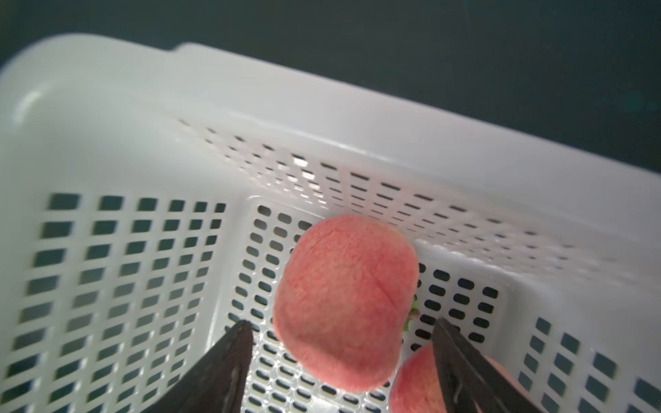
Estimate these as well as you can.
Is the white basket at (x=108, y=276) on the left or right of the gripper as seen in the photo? left
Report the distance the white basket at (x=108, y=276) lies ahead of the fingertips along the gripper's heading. about 0.8 in
